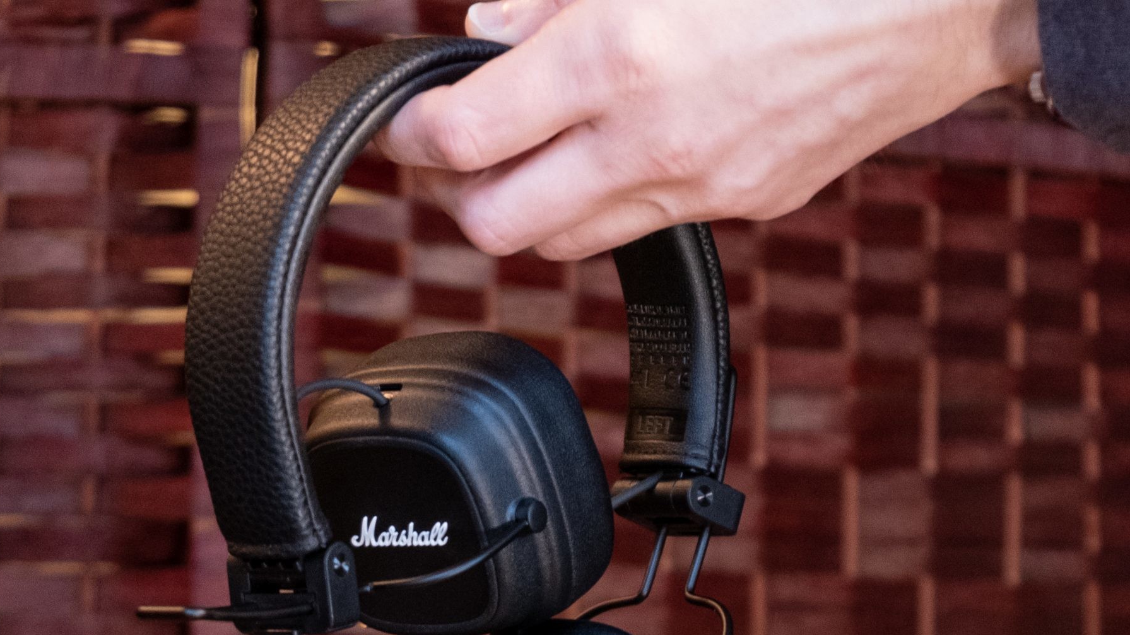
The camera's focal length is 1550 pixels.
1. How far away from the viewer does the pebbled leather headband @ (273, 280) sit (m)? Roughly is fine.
0.30 m
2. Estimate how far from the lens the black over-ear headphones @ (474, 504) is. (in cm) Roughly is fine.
33 cm
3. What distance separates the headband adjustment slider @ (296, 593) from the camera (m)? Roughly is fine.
0.31 m
